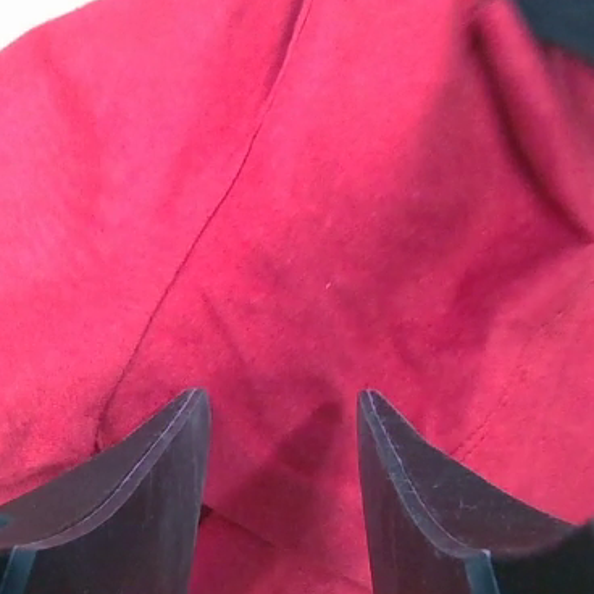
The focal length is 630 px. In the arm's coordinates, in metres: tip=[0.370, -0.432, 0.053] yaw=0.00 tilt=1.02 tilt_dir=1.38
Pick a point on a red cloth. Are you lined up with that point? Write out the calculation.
Red cloth: pixel (291, 176)
Going straight down, the gripper lands at: (261, 404)
Error right in the image ≈ 0.006 m
Error up in the image ≈ 0.060 m
Image right, in the arm's axes = (cos(yaw), sin(yaw)) = (cos(0.00), sin(0.00)) = (1.000, 0.000)
Image up, in the arm's axes = (-sin(yaw), cos(yaw)) = (0.000, 1.000)
Move = error right × image right + error up × image up = 0.006 × (1.000, 0.000) + 0.060 × (0.000, 1.000) = (0.006, 0.060) m
New position = tip + move = (0.370, -0.432) + (0.006, 0.060) = (0.376, -0.372) m
Length of the move = √(0.006² + 0.060²) = 0.060 m
Lined up (within 0.02 m)? 0.060 ≥ 0.02, so no
